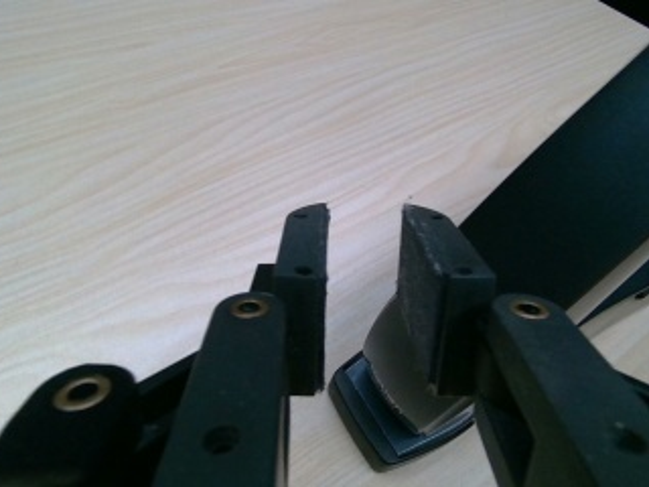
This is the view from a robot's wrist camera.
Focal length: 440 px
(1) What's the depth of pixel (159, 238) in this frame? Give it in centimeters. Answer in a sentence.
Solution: It's 24.8 centimeters away.
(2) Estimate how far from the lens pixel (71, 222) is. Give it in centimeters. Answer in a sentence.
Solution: I'd estimate 25.0 centimeters.
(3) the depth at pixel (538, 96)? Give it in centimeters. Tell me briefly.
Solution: Roughly 35.4 centimeters from the viewpoint.
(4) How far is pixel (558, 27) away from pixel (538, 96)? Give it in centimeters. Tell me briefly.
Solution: Around 13.2 centimeters.
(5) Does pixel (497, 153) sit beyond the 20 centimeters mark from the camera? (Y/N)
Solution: Y.
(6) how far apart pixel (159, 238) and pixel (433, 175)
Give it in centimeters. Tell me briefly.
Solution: Straight line: 17.6 centimeters.
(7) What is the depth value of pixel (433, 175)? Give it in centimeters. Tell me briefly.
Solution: Close to 29.2 centimeters.
